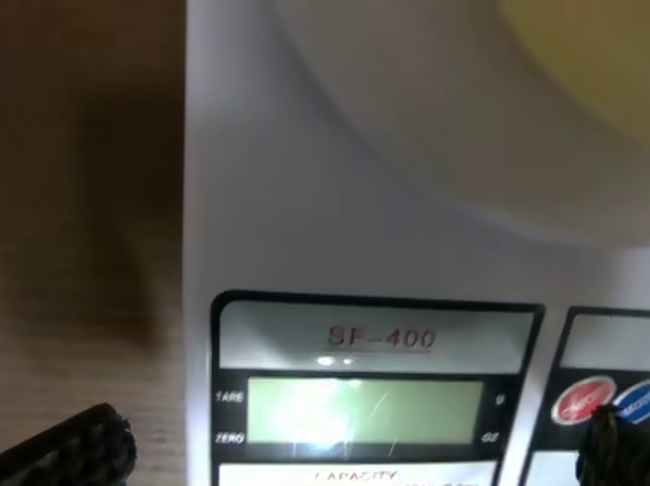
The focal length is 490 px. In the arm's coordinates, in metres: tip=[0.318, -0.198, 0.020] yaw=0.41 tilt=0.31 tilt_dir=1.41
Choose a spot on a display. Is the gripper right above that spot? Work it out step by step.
Display: pixel (356, 410)
Going straight down, the gripper lands at: (349, 417)
Gap right in the image ≈ 0.002 m
Gap up in the image ≈ 0.001 m
Image right, in the arm's axes = (cos(yaw), sin(yaw)) = (cos(0.41), sin(0.41)) = (0.917, 0.399)
Image up, in the arm's axes = (-sin(yaw), cos(yaw)) = (-0.399, 0.917)
Move = gap right × image right + gap up × image up = 0.002 × (0.917, 0.399) + 0.001 × (-0.399, 0.917) = (0.001, 0.002) m
New position = tip + move = (0.318, -0.198) + (0.001, 0.002) = (0.319, -0.196) m
Length of the move = √(0.001² + 0.002²) = 0.002 m
Lined up (within 0.02 m)? 0.002 < 0.02, so yes
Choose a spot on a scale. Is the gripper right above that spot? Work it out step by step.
Scale: pixel (374, 255)
Going straight down, the gripper lands at: (349, 417)
Gap right in the image ≈ 0.004 m
Gap up in the image ≈ 0.036 m
Image right, in the arm's axes = (cos(yaw), sin(yaw)) = (cos(0.41), sin(0.41)) = (0.917, 0.399)
Image up, in the arm's axes = (-sin(yaw), cos(yaw)) = (-0.399, 0.917)
Move = gap right × image right + gap up × image up = 0.004 × (0.917, 0.399) + 0.036 × (-0.399, 0.917) = (-0.011, 0.035) m
New position = tip + move = (0.318, -0.198) + (-0.011, 0.035) = (0.307, -0.163) m
Length of the move = √((-0.011)² + 0.035²) = 0.037 m
Lined up (within 0.02 m)? 0.037 ≥ 0.02, so no
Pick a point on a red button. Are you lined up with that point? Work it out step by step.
Red button: pixel (583, 402)
Going straight down, the gripper lands at: (349, 417)
Gap right in the image ≈ 0.056 m
Gap up in the image ≈ 0.000 m
Image right, in the arm's axes = (cos(yaw), sin(yaw)) = (cos(0.41), sin(0.41)) = (0.917, 0.399)
Image up, in the arm's axes = (-sin(yaw), cos(yaw)) = (-0.399, 0.917)
Move = gap right × image right + gap up × image up = 0.056 × (0.917, 0.399) + 0.000 × (-0.399, 0.917) = (0.051, 0.022) m
New position = tip + move = (0.318, -0.198) + (0.051, 0.022) = (0.369, -0.176) m
Length of the move = √(0.051² + 0.022²) = 0.056 m
Lined up (within 0.02 m)? 0.056 ≥ 0.02, so no
